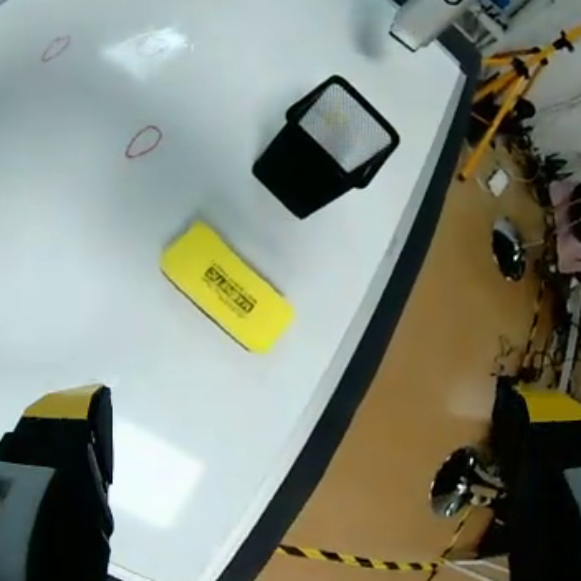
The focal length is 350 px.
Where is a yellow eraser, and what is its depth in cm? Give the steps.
Location: (206, 268)
Opposite edges: (176, 241), (278, 337)
Apparent span = sqrt((278 - 176)^2 + (337 - 241)^2) = 140 px
Actual span ≈ 11.0 cm
Distance = focal length * actual span / apparent span = 350 * 11.0 / 140 = 27.5 cm
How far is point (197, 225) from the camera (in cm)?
26.5
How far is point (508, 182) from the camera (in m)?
1.960
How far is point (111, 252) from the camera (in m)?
0.250
